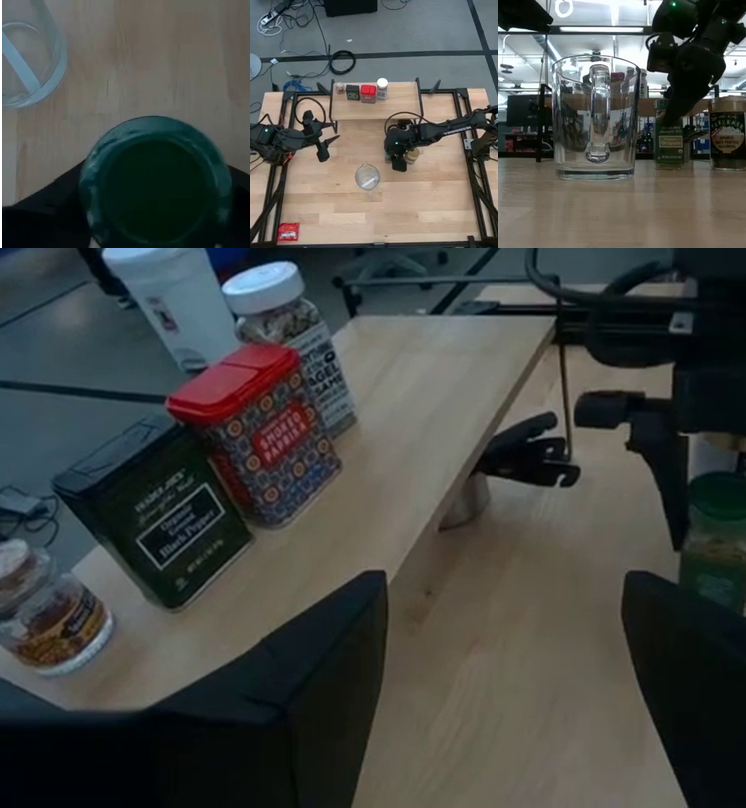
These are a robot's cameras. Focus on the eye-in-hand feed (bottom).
The green-lidded jar at pixel (721, 538) has a depth from the camera of 33.2 centimetres.
The tiny brownish jar at pixel (33, 606) has a depth from the camera of 25.1 centimetres.
The red tin at pixel (253, 429) has a depth from the camera of 28.8 centimetres.
The dark green tin at pixel (157, 512) has a depth from the camera of 26.6 centimetres.
Tip to tip, the red tin at pixel (253, 429) measures about 8.9 centimetres.
The red tin at pixel (253, 429) is approximately 6.2 centimetres in width.
